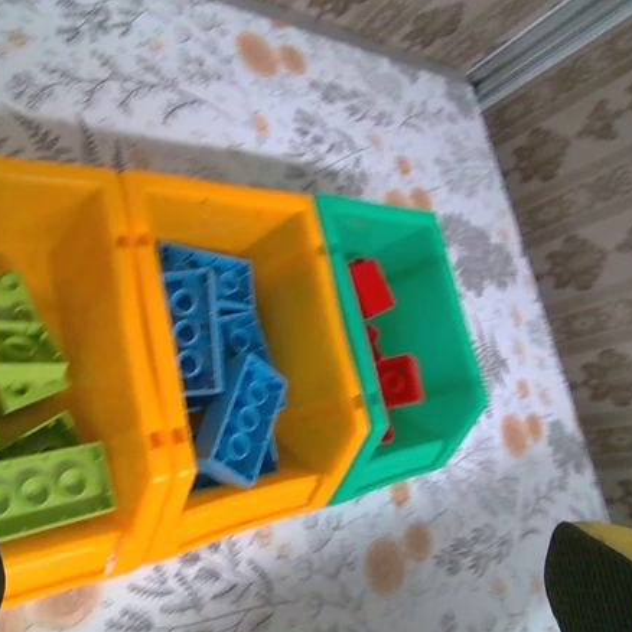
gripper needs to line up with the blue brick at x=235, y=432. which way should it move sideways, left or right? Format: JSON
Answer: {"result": "left"}
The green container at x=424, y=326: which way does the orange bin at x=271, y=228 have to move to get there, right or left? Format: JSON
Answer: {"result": "right"}
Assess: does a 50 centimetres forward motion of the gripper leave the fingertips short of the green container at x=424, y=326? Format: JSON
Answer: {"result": false}
